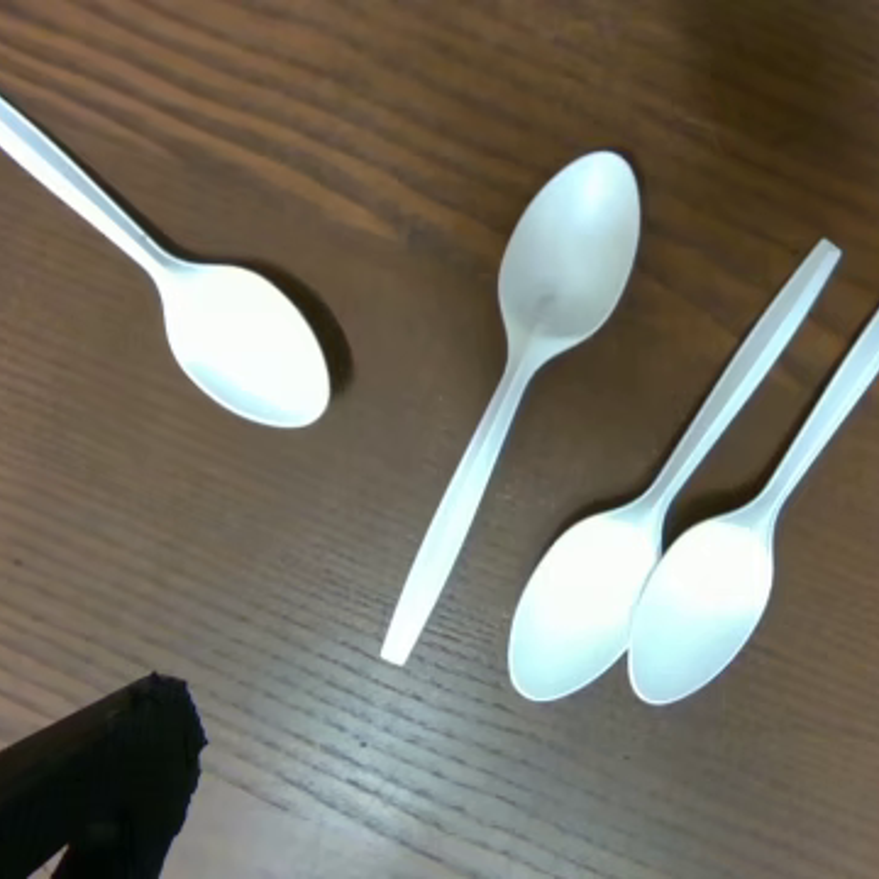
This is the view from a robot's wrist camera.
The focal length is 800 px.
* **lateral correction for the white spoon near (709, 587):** right
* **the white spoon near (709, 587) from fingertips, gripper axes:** 46 mm to the right, 73 mm down, 125 mm forward
